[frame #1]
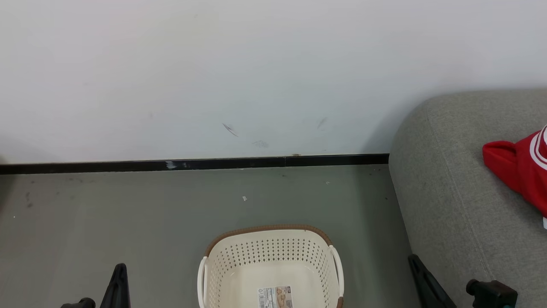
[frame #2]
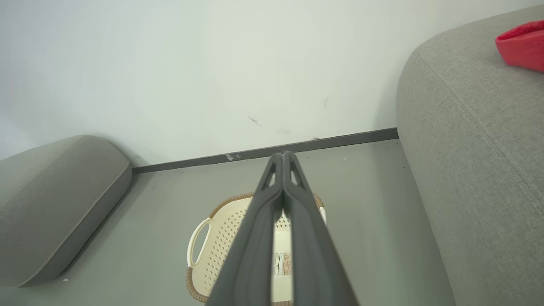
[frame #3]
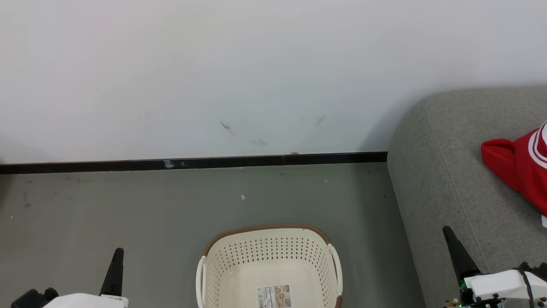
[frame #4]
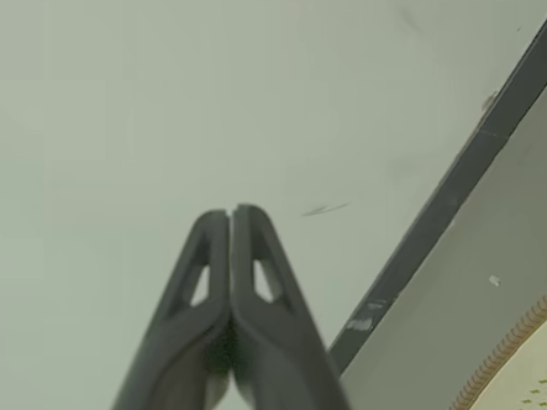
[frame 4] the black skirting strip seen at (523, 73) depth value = 66 cm
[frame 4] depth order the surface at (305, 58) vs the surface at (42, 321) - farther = the surface at (42, 321)
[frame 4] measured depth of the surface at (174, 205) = 70 cm
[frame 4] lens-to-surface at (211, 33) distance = 56 cm
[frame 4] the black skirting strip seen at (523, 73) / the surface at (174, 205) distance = 39 cm
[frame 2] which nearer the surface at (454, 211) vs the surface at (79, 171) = the surface at (454, 211)
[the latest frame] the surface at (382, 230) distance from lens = 79 cm
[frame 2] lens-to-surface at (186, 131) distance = 83 cm
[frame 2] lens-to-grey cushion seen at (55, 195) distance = 69 cm
